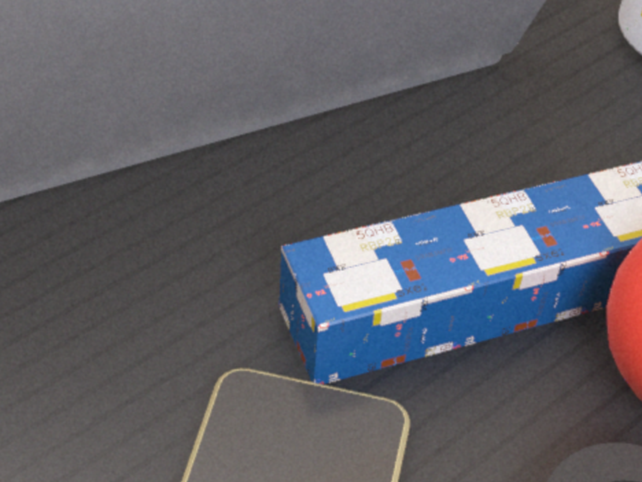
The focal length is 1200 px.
How far from the camera would you say the box at pixel x=484, y=262 is? Tell me briefly. -> About 450 mm from the camera.
Please determine how far apart the box at pixel x=484, y=262 and the point at x=357, y=442 are. Tell me briefly. -> approx 83 mm
Guess how far the point at x=371, y=357 is from the lens. Tell me briefly. -> Roughly 452 mm.
